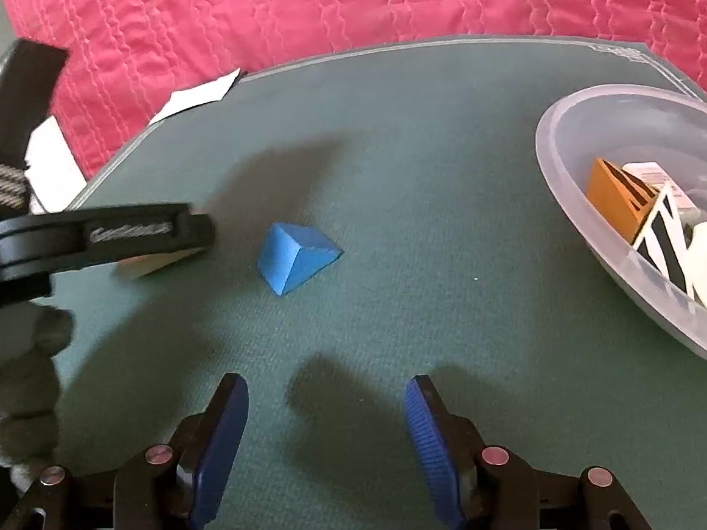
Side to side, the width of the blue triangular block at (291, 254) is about 4cm.
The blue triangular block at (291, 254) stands 2cm high.
